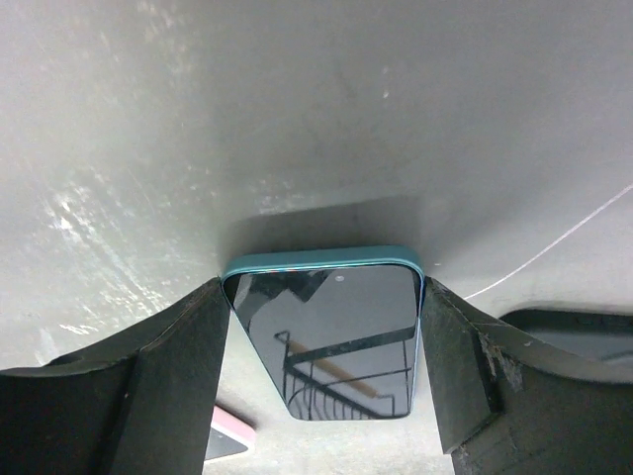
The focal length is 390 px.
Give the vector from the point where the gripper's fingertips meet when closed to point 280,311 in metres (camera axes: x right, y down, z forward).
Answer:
(-0.017, 0.009, 0.001)

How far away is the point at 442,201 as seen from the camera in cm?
13.0

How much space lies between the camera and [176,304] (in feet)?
0.369

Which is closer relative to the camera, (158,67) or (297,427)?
(158,67)

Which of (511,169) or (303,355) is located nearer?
(511,169)

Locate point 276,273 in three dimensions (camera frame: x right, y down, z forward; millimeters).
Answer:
(-16, 12, 135)

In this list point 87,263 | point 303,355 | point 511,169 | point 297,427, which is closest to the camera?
point 511,169

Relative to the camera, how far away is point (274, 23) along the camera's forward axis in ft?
0.306

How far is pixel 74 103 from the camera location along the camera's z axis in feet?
0.349

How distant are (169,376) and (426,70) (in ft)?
0.327

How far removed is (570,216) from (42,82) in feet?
0.554

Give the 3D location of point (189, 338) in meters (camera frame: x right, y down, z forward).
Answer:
(-0.035, 0.027, 0.102)

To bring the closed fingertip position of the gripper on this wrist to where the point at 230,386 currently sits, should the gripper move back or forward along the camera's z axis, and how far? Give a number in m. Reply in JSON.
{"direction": "forward", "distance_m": 0.068}

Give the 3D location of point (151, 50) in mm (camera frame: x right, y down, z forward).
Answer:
(-43, -48, 97)

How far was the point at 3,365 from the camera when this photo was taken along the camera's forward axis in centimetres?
20.2

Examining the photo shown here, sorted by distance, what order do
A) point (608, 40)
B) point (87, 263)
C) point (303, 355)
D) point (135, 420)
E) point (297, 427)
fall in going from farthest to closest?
point (297, 427) > point (303, 355) > point (87, 263) > point (608, 40) > point (135, 420)

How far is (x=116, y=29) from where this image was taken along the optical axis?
0.094 metres

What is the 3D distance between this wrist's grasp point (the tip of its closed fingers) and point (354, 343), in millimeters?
34

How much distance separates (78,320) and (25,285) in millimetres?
27

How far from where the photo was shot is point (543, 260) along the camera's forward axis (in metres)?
0.149

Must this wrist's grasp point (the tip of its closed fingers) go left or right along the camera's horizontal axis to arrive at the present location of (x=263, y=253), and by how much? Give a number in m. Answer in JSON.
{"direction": "left", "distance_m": 0.022}

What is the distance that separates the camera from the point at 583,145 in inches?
4.55

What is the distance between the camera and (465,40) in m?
0.096

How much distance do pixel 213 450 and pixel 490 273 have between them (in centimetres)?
21.1

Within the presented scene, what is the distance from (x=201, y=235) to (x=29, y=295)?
0.088 m

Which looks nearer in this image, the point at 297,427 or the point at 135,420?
the point at 135,420
